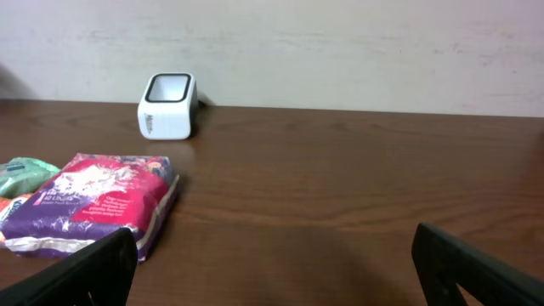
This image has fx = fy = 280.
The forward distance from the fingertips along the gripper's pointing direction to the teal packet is 223mm.
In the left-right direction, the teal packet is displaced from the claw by 304mm to the left.
